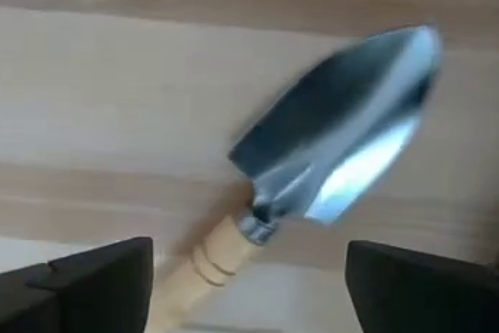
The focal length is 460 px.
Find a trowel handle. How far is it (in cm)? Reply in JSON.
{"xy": [225, 249], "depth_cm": 17.1}
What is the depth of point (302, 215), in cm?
15.9
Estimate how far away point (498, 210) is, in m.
0.168
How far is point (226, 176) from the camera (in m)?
0.170
